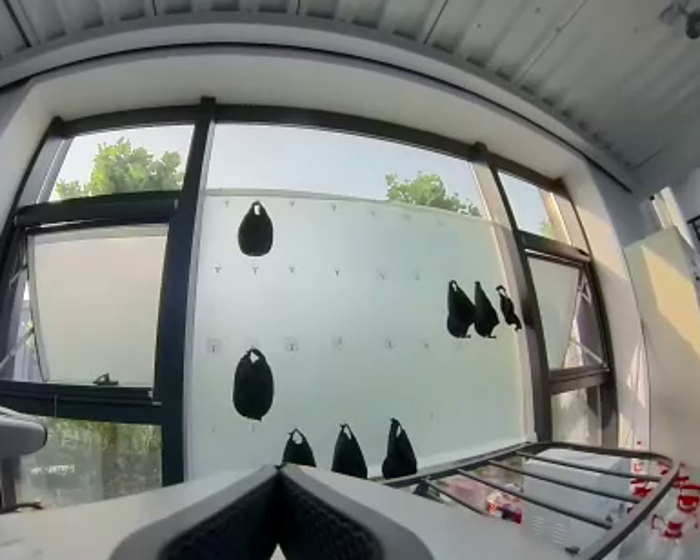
Which one is more in the foreground, pixel (499, 193) or pixel (233, 88)?
[A] pixel (233, 88)
[B] pixel (499, 193)
[A]
Based on this photo, what's the distance between pixel (233, 88) and pixel (399, 404)?
[A] 1.027 metres
[B] 1.696 metres
[B]
From this vantage point, how far off is pixel (251, 155)?
[A] 1.891 metres
[B] 1.294 metres
[C] 2.762 metres
[B]
Pixel (175, 455) and pixel (468, 491): distance?
[A] 1.323 metres
[B] 0.786 metres
[C] 2.227 metres
[D] 0.467 metres
[A]
distance camera pixel (175, 455)
[A] 1.347 metres
[B] 0.442 metres
[C] 0.929 metres
[D] 0.641 metres
[D]
What's the length of the vector from pixel (499, 193) to pixel (251, 155)?
[A] 0.644 metres
[B] 1.406 metres
[C] 3.068 metres
[B]
Along the viewing direction, how far away is pixel (339, 410)?
[A] 0.527 metres
[B] 0.972 metres
[B]
Check whether the distance from the camera to pixel (399, 404) is below 2 metres.
[A] No
[B] Yes
[B]
